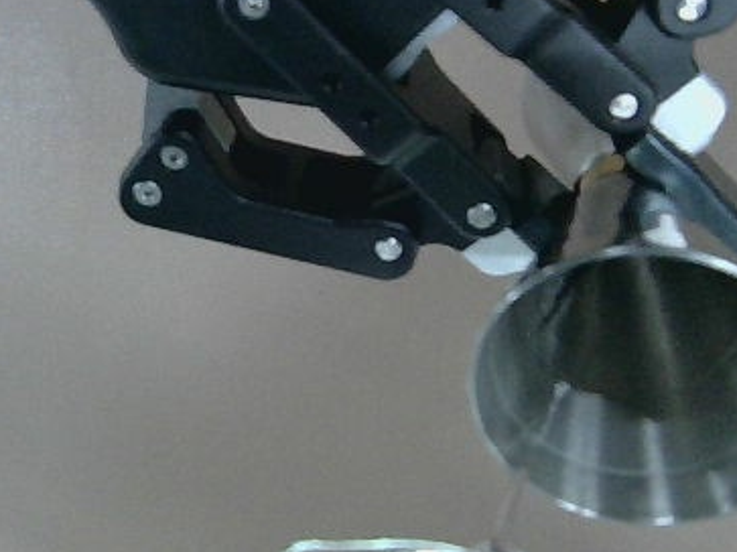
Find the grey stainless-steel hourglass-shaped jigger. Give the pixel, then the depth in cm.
(x=648, y=388), 16 centimetres
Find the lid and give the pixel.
lid not found
